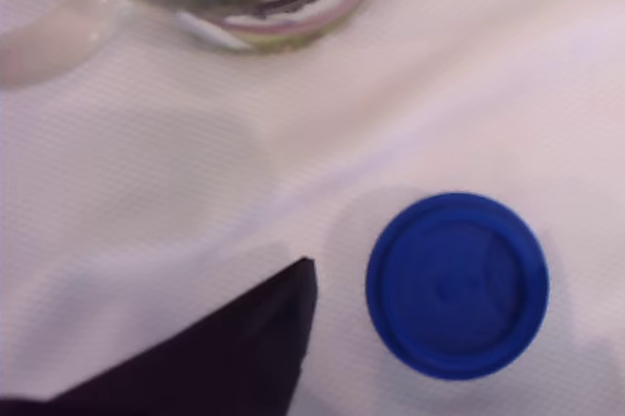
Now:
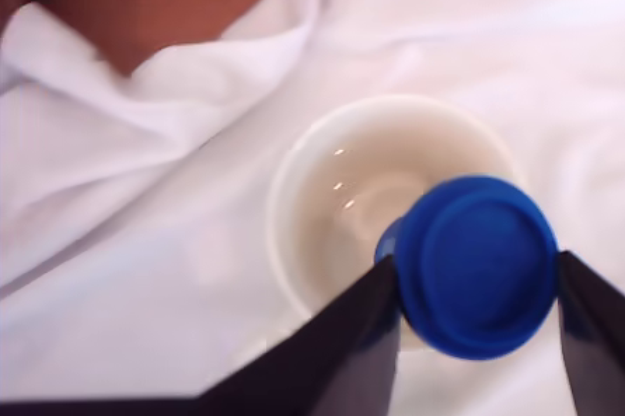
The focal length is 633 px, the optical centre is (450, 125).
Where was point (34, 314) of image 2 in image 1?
out of view
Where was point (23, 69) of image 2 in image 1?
out of view
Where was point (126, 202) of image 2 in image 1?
out of view
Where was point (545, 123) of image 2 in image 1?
out of view
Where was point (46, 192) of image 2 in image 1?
out of view
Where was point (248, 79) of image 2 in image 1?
out of view
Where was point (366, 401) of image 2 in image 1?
on the gripper
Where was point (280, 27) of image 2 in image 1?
out of view
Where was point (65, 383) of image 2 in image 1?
out of view
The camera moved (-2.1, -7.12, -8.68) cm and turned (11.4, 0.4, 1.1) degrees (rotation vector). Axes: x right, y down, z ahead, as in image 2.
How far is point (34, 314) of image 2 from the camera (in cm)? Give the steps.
Same point in image 1: out of view, so can't triangulate
Depth ≈ 25.7 cm
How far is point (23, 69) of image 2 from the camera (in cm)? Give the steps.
Same point in image 1: out of view, so can't triangulate
Depth ≈ 27.5 cm
